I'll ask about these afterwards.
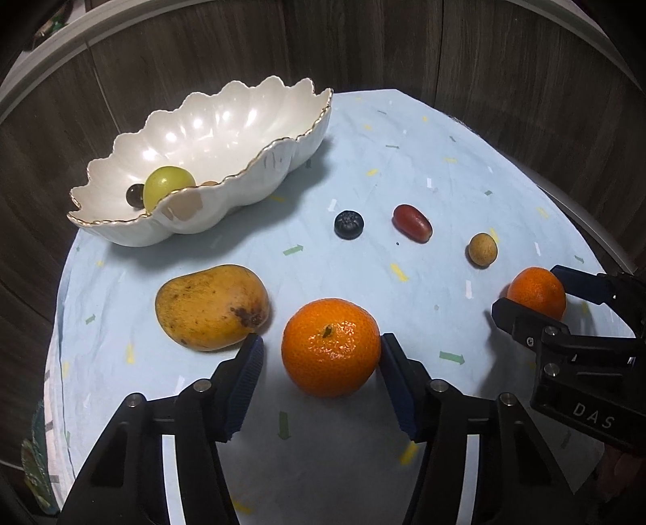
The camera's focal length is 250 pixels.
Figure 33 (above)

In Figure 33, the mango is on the left.
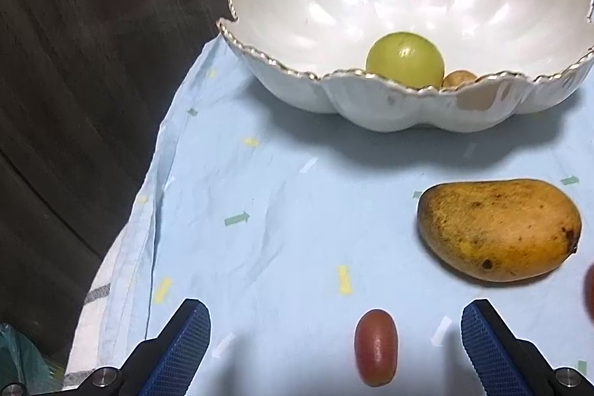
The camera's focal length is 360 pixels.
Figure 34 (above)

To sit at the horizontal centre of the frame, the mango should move left.
